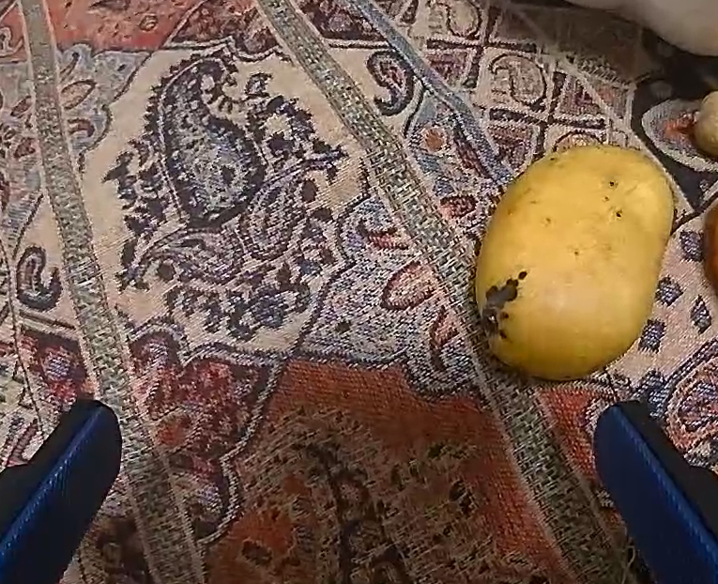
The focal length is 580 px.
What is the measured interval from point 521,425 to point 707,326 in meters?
0.067

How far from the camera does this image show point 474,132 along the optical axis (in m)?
0.182

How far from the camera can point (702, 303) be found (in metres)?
0.155

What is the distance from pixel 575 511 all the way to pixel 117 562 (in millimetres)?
124

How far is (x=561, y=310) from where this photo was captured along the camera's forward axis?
4.92 inches

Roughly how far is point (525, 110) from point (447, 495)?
126 millimetres

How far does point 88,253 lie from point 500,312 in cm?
13.0

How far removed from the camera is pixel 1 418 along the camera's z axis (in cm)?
15.7

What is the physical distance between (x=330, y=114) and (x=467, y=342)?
0.091 meters

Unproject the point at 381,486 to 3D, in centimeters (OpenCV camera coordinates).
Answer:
(0.6, 5.0, 14.3)

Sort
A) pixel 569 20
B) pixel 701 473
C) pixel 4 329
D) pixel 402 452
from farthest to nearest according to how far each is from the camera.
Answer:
1. pixel 569 20
2. pixel 4 329
3. pixel 402 452
4. pixel 701 473

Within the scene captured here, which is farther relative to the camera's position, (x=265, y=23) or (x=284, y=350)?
(x=265, y=23)

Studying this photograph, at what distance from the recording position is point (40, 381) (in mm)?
160

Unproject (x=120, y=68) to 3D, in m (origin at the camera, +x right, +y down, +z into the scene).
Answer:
(-0.098, -0.089, 0.208)

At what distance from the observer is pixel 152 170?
18.6 centimetres

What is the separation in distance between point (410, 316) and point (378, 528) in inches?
2.29

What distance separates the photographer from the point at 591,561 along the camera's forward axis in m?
0.130

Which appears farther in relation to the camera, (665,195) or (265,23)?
(265,23)

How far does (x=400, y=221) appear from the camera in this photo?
0.172 m

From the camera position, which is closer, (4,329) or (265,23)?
(4,329)

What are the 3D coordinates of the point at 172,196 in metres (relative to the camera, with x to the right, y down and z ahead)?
(-0.061, -0.031, 0.181)

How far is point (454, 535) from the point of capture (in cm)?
13.7

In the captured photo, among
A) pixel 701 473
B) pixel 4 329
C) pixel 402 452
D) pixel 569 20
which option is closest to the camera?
pixel 701 473
